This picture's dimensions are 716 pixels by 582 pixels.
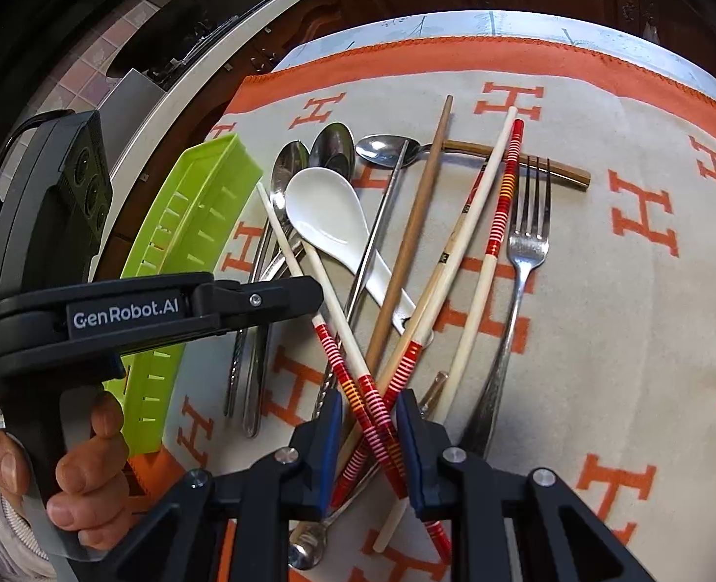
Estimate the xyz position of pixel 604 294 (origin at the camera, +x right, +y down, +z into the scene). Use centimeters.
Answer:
(11.4, -0.2, 10.4)

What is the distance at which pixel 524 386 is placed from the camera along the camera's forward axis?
11.0 cm

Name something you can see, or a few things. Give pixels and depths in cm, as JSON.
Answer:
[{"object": "fork", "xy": [528, 242], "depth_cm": 12.8}, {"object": "dark wooden chopstick", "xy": [416, 227], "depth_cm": 14.9}, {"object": "white ceramic spoon", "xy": [323, 208], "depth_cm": 17.3}, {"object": "orange-and-cream cloth", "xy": [612, 301], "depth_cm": 10.2}]

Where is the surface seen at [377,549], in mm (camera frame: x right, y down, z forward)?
(8, 125, 106)

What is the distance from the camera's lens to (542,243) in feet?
0.409

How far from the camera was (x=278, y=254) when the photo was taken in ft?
0.636

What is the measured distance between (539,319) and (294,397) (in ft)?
0.437

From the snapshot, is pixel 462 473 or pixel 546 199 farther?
pixel 546 199

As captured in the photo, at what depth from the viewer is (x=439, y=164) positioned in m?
0.167

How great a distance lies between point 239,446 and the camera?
0.542ft

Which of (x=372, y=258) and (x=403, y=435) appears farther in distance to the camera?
(x=372, y=258)

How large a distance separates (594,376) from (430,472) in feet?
0.292

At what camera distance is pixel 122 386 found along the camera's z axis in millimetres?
251

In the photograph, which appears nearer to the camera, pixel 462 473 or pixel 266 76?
pixel 462 473

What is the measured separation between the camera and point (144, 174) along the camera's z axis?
339 millimetres

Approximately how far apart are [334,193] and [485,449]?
0.157 metres

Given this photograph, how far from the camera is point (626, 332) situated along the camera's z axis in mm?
94

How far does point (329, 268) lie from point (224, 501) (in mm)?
137
